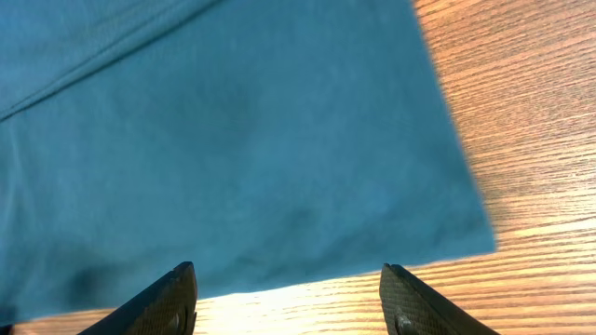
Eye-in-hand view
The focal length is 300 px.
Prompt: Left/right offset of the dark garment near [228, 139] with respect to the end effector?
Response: 44 millimeters left

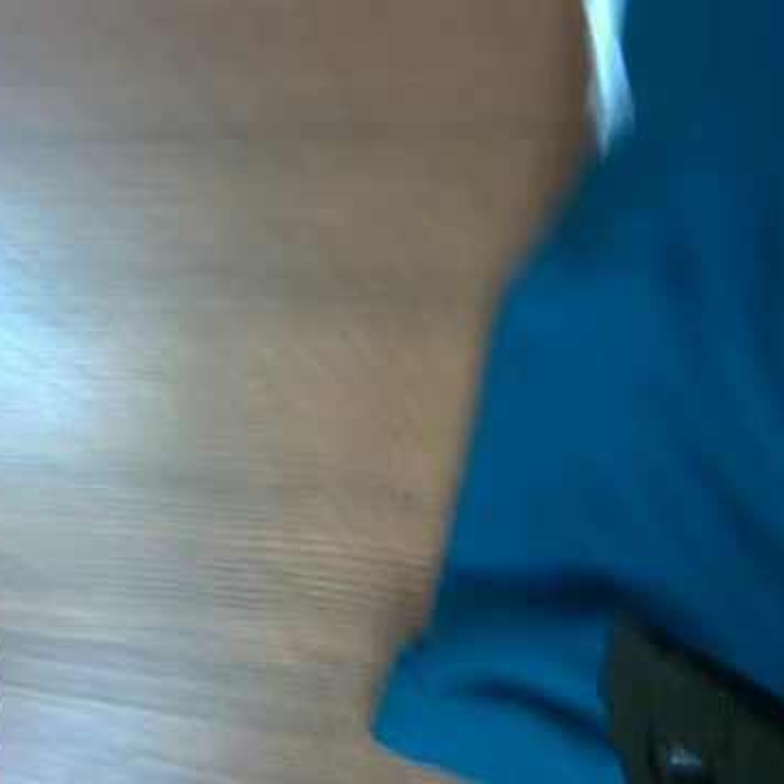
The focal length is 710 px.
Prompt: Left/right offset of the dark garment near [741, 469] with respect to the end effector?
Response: 114 millimeters right

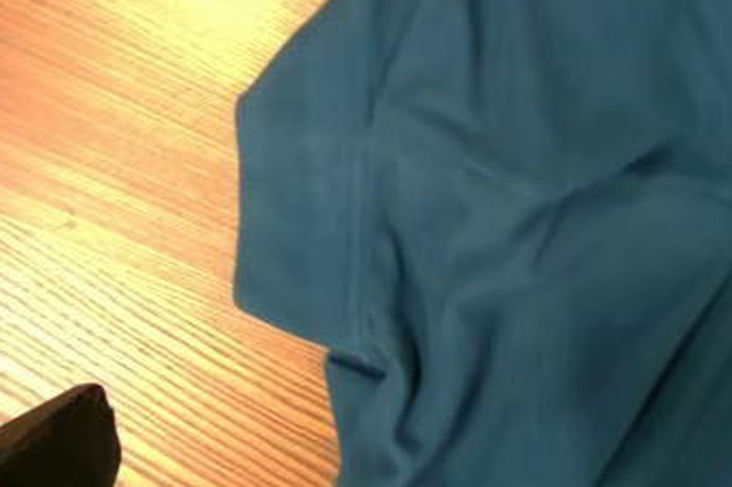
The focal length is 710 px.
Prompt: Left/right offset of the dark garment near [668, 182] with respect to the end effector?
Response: 107 millimeters right

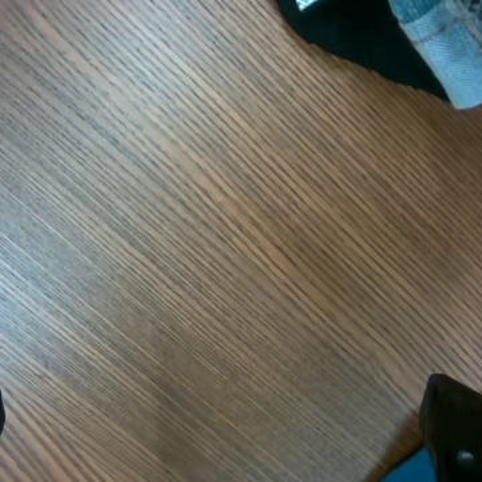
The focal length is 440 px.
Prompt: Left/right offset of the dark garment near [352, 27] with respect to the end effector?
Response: 50 millimeters right

